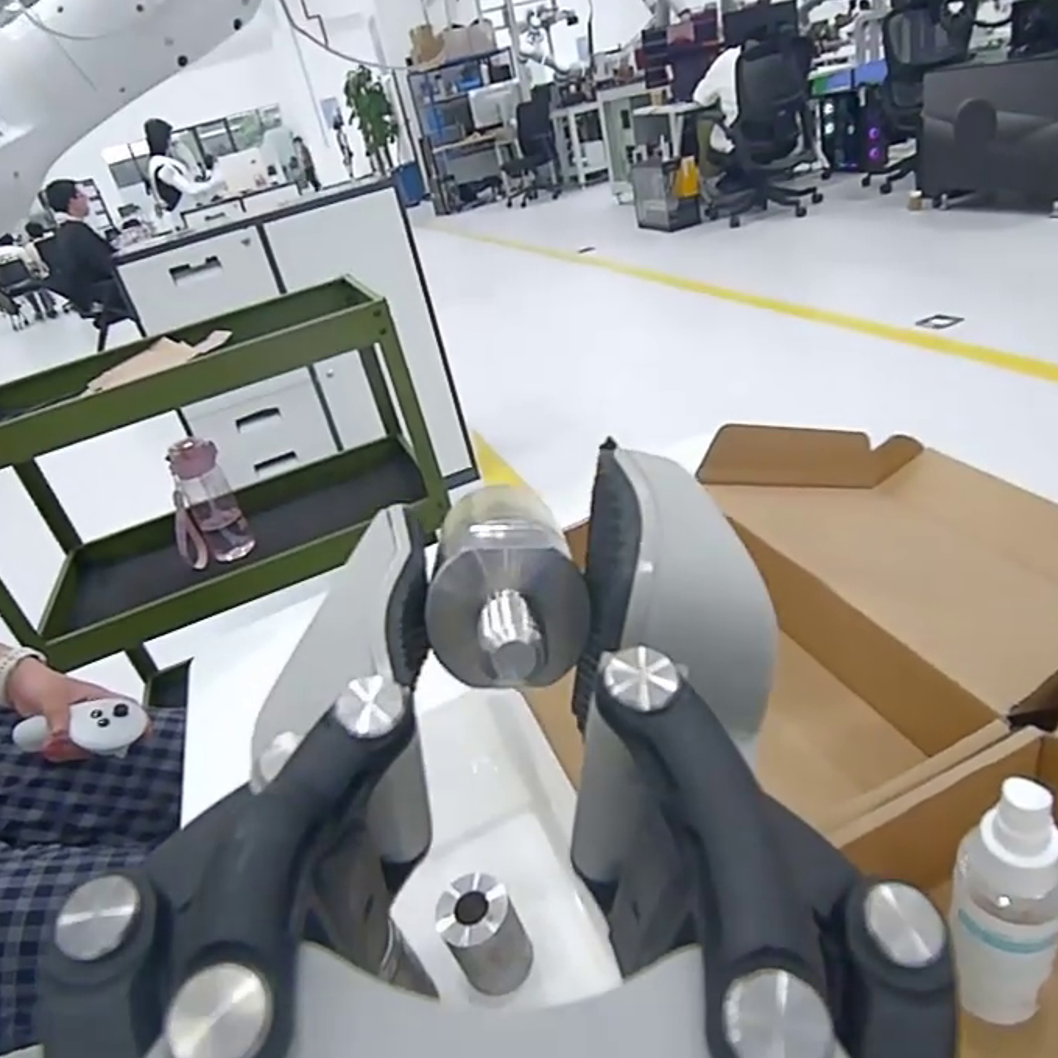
**narrower than 1 inch, the silver cylinder at 477,921?**
no

**How far away does the silver cylinder at 477,921 sit from the point where this was shot (inches)?**
15 inches

